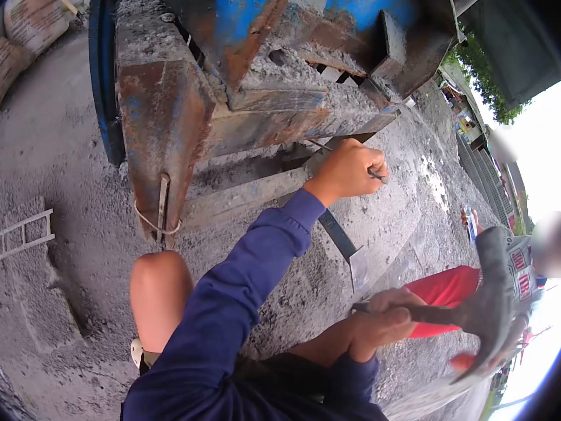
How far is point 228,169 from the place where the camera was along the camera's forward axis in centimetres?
78.0

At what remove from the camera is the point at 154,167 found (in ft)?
0.83

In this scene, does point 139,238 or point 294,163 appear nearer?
point 139,238

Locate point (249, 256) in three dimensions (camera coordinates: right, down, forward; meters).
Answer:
(-0.041, 0.063, 0.285)

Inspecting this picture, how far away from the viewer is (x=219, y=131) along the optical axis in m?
0.16

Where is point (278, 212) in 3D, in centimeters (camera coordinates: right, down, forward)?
(-0.3, 0.2, 30.8)

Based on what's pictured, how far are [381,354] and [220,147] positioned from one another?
121.3 cm

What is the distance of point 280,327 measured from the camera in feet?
2.08

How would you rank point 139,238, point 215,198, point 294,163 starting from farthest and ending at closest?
point 294,163 → point 139,238 → point 215,198

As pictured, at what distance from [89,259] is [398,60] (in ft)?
3.02

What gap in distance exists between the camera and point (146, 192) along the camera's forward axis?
0.30 meters

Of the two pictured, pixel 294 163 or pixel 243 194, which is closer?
pixel 243 194

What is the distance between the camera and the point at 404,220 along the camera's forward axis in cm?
135.3

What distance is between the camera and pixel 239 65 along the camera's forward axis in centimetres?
11.3

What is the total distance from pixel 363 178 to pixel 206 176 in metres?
0.59

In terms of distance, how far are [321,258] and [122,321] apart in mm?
742

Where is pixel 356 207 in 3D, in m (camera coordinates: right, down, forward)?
(0.400, -0.016, 1.079)

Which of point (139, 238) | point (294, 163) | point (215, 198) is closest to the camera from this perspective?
point (215, 198)

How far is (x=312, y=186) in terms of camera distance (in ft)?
1.03

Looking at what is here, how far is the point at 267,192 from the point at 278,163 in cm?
24.8

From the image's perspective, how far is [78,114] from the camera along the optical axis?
0.51 metres

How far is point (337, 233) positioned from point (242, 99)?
703 millimetres

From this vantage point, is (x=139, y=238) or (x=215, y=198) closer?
(x=215, y=198)
